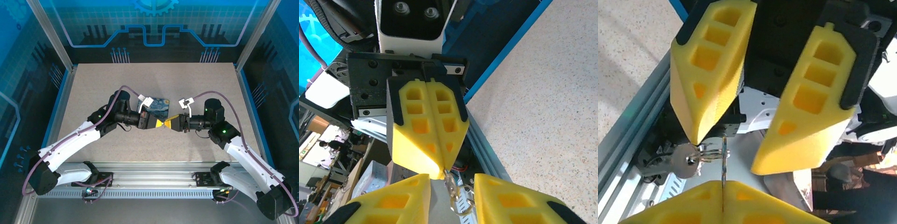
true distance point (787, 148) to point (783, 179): 715 mm
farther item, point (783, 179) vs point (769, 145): point (783, 179)
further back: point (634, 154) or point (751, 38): point (634, 154)
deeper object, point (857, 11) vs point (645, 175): point (645, 175)
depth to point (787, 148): 97 mm
